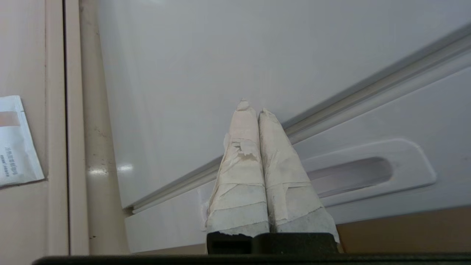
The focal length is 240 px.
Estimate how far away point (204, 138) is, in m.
0.187
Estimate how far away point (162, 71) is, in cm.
23.1
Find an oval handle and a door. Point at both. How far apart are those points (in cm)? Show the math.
Oval handle: pixel (353, 176), depth ≈ 11.8 cm
Door: pixel (405, 121), depth ≈ 10.6 cm
Gap across the image ≈ 3.2 cm
Depth gap = 11.8 − 10.6 = 1.2 cm
Total distance = √(gap across the image² + depth gap²) = √(3.2² + 1.2²) = 3.4 cm
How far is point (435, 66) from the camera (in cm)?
10.3
